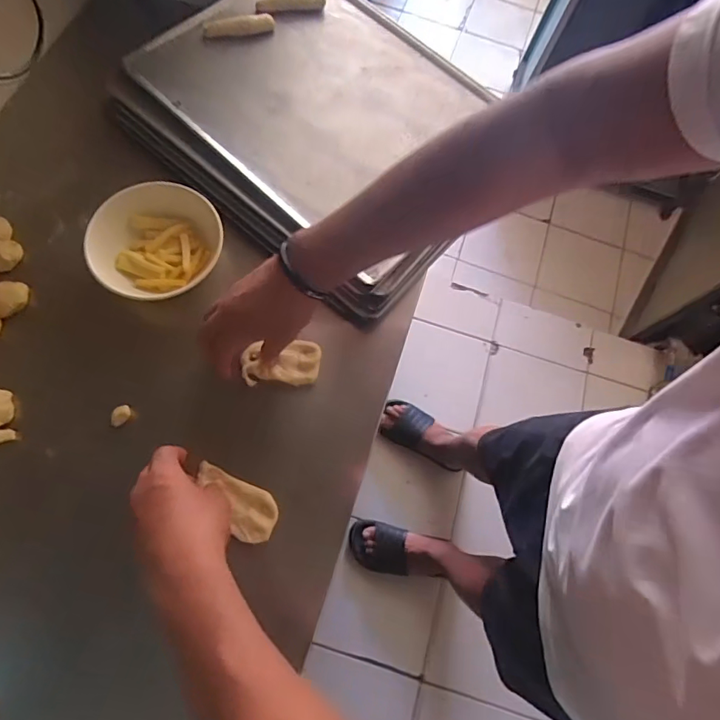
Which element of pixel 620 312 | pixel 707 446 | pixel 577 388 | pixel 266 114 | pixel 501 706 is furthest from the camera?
pixel 620 312

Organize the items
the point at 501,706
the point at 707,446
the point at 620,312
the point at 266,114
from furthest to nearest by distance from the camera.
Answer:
the point at 620,312
the point at 501,706
the point at 266,114
the point at 707,446

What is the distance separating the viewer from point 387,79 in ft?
2.022

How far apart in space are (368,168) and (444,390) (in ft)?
2.988

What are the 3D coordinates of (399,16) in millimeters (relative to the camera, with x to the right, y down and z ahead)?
(173, -1503, 2046)

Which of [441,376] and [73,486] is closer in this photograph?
[73,486]

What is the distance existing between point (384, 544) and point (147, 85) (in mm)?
1091

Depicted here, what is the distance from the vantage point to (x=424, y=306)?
1464 millimetres

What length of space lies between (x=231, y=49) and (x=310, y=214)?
0.282 meters

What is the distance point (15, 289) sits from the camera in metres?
0.534

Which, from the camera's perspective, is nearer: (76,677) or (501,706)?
(76,677)

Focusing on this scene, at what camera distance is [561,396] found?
1.458 metres

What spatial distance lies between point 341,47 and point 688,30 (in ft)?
1.620

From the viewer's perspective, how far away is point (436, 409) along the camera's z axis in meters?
1.386

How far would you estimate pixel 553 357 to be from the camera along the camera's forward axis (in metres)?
1.501

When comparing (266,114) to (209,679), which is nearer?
(209,679)

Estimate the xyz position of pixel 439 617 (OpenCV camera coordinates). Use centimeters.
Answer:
(19.4, 62.7, 124.3)

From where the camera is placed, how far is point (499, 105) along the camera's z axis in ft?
1.098

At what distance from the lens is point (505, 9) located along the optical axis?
2189 millimetres

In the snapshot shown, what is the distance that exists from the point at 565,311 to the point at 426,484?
98.8cm

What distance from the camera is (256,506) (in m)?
0.499

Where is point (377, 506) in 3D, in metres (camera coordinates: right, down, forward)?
(0.044, 0.371, 1.272)

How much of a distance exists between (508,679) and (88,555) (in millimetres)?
613
